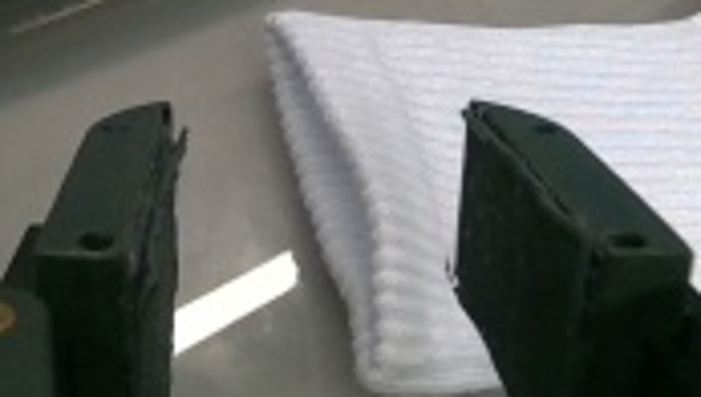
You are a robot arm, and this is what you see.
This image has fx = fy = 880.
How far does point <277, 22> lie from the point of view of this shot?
approx. 16.0 centimetres
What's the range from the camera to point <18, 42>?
approx. 15.5 centimetres
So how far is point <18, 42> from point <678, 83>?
approx. 13.1 centimetres
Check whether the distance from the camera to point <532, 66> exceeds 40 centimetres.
nope
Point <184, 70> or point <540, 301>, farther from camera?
point <184, 70>
